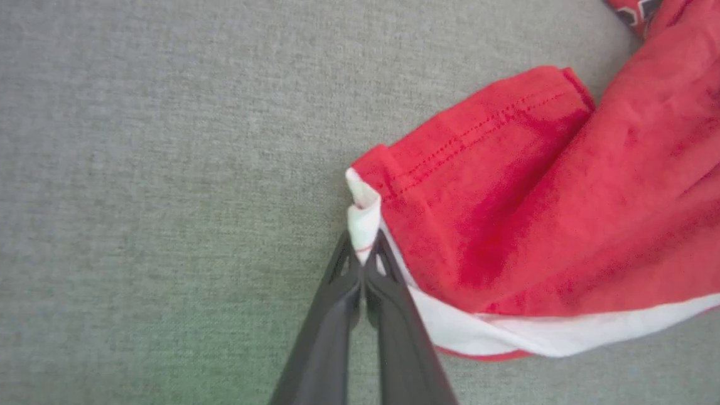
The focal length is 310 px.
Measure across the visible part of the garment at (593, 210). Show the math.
Actual size ≈ 12.5 cm
Endpoints: (527, 72), (652, 332)
Apparent size = sqrt((652 - 527)^2 + (332 - 72)^2) = 288 px
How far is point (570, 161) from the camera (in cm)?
12.1
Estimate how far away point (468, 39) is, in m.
0.13
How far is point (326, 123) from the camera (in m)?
0.11
